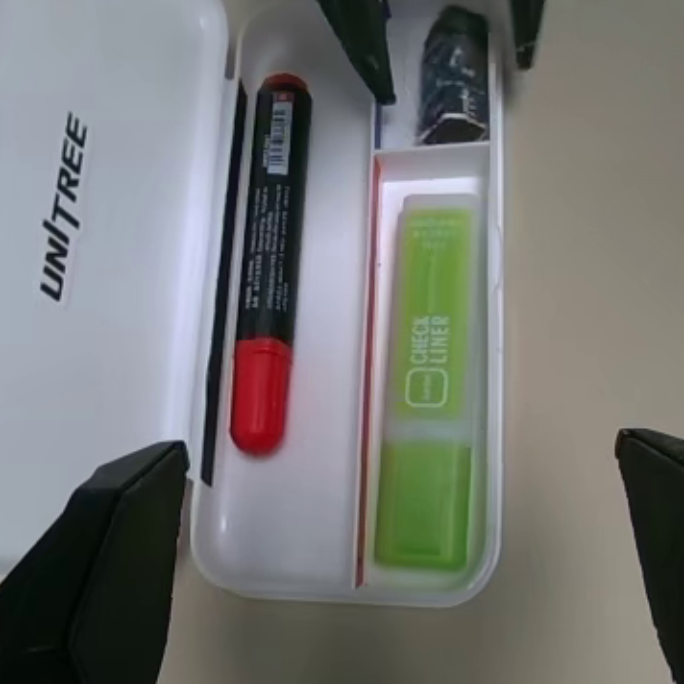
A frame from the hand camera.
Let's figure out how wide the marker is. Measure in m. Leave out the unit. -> 0.017
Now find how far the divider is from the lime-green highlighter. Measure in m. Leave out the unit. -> 0.018
